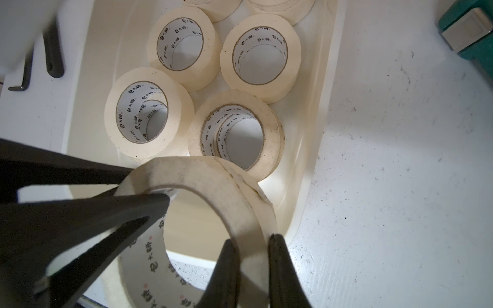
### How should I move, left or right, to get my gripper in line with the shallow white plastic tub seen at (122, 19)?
left

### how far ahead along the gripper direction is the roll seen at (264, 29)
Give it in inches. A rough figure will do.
9

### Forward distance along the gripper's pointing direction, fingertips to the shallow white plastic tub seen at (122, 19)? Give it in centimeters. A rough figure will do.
27

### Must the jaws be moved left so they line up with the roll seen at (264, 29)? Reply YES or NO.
NO.

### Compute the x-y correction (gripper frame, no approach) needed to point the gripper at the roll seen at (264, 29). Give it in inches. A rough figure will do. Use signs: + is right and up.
[1, 5]

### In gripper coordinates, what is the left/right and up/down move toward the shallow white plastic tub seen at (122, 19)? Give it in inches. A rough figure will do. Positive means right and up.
[-8, 6]

